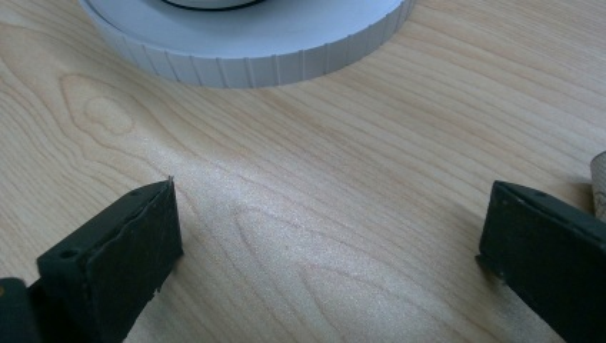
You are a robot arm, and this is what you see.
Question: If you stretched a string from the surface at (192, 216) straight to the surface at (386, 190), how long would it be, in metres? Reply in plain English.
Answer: The distance of the surface at (192, 216) from the surface at (386, 190) is about 0.064 m.

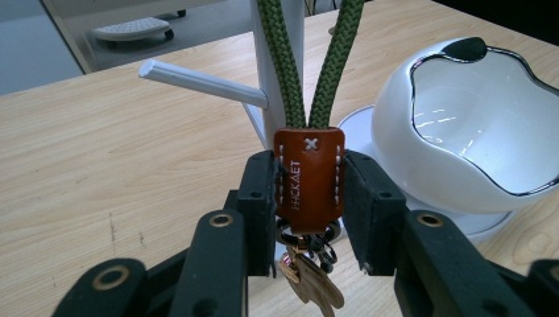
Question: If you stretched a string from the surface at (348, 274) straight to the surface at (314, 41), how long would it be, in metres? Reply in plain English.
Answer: The distance of the surface at (348, 274) from the surface at (314, 41) is about 0.378 m.

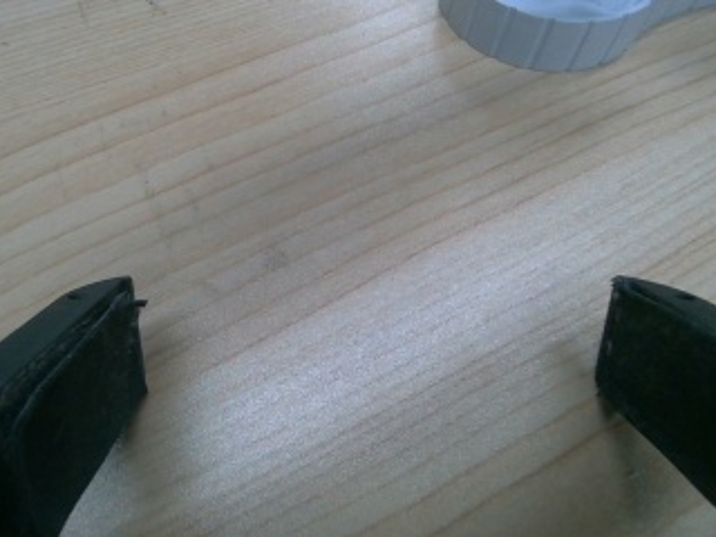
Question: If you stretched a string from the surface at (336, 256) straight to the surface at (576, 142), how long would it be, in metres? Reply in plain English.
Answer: The distance of the surface at (336, 256) from the surface at (576, 142) is about 0.069 m.

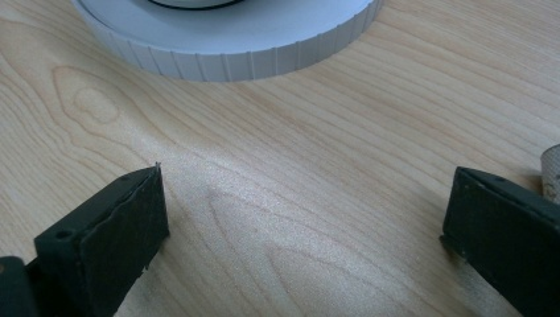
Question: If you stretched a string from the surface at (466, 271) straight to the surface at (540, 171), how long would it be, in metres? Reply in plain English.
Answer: The distance of the surface at (466, 271) from the surface at (540, 171) is about 0.051 m.

